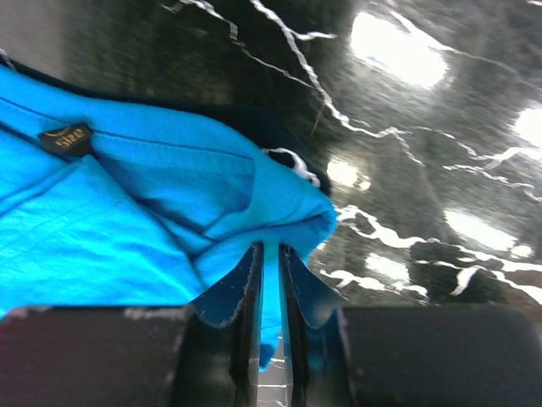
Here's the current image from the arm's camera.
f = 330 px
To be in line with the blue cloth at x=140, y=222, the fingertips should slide 5 cm left.
